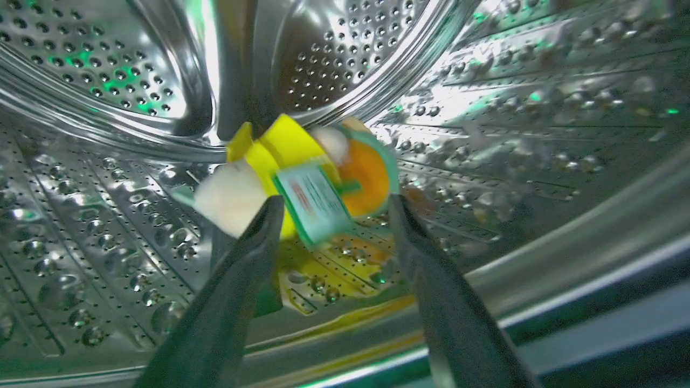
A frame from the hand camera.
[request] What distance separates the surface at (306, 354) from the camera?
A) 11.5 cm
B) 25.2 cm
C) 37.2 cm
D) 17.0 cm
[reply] A
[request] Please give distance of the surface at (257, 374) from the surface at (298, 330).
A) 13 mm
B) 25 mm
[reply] B
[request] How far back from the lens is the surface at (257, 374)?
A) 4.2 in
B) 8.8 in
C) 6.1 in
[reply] A
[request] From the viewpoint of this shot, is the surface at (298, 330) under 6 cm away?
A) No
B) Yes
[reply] A
